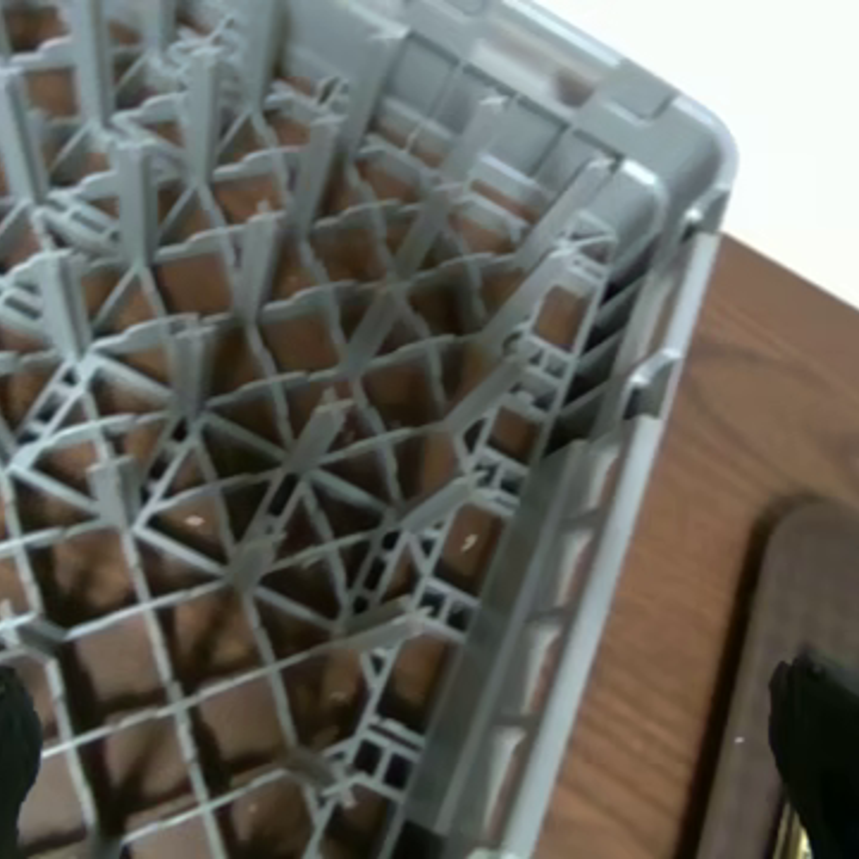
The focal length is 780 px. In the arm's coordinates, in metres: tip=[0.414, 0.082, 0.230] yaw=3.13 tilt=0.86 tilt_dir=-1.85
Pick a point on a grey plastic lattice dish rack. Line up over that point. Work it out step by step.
Grey plastic lattice dish rack: at (161, 301)
Where the gripper would land: (214, 713)
Offset right in the image: about -0.040 m
Offset up in the image: about 0.175 m
Image right, in the arm's axes = (cos(yaw), sin(yaw)) = (cos(3.13), sin(3.13)) = (-1.000, 0.012)
Image up, in the arm's axes = (-sin(yaw), cos(yaw)) = (-0.012, -1.000)
Move = offset right * image right + offset up * image up = -0.040 * (-1.000, 0.012) + 0.175 * (-0.012, -1.000) = (0.038, -0.175) m
Target = tip + move = (0.414, 0.082) + (0.038, -0.175) = (0.452, -0.093) m
Length of the move = sqrt(0.038^2 + (-0.175)^2) = 0.179 m
Lined up already (within 0.02 m)? 0.179 >= 0.02, so no
